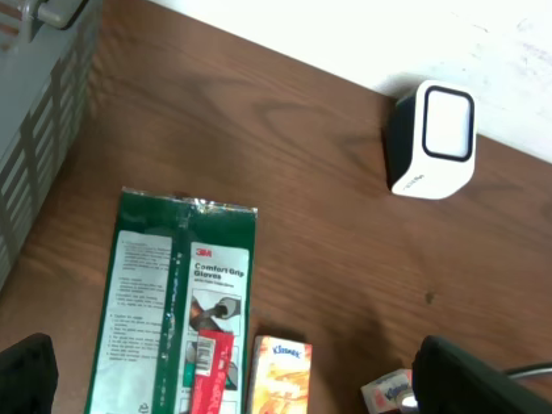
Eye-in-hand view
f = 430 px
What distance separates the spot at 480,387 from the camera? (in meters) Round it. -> I'd say 0.08 m.
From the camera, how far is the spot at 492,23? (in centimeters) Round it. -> Looks like 49 cm.
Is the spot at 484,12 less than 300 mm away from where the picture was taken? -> no
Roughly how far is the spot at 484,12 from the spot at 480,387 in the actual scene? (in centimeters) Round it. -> Just about 51 cm.
